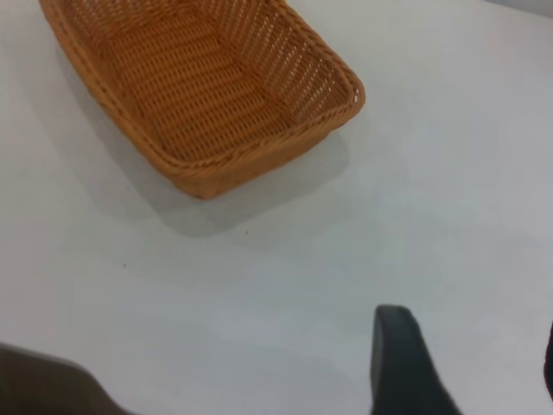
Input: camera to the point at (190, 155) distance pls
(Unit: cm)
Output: 50.4 centimetres
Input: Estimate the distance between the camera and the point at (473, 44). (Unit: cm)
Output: 64.0 centimetres
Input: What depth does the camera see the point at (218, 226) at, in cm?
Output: 47.9 centimetres
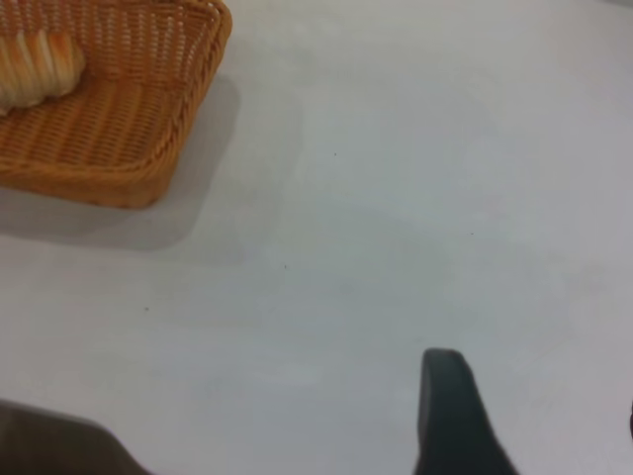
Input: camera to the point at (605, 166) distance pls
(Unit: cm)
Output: 55.4 centimetres
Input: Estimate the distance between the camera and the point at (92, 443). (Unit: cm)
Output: 40.2 centimetres
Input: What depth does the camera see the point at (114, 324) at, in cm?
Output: 44.5 centimetres
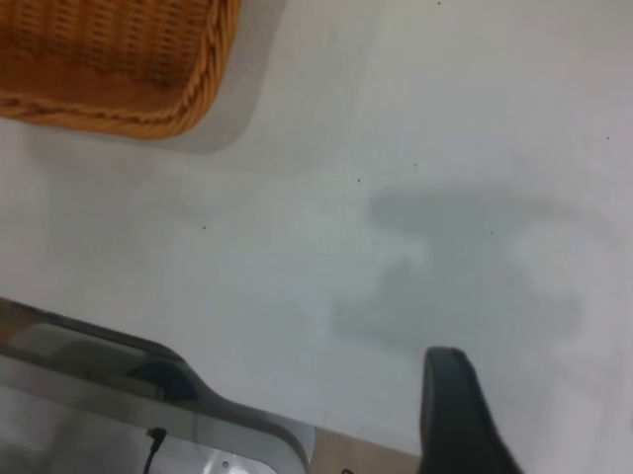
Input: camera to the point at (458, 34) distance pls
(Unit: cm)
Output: 39.3 centimetres
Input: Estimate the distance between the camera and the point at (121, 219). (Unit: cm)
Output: 41.4 centimetres
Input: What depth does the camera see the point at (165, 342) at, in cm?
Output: 41.5 centimetres
